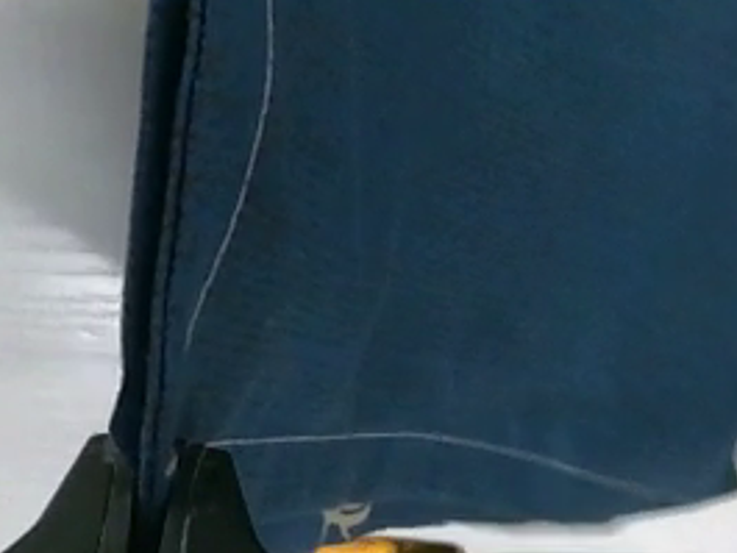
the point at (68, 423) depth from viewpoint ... 9.7 inches
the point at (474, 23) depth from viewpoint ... 9.1 inches
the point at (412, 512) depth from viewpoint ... 11.8 inches
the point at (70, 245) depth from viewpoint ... 8.8 inches
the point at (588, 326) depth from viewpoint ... 11.2 inches
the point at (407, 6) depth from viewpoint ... 8.7 inches
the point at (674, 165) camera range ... 10.8 inches
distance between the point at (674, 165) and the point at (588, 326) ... 1.7 inches
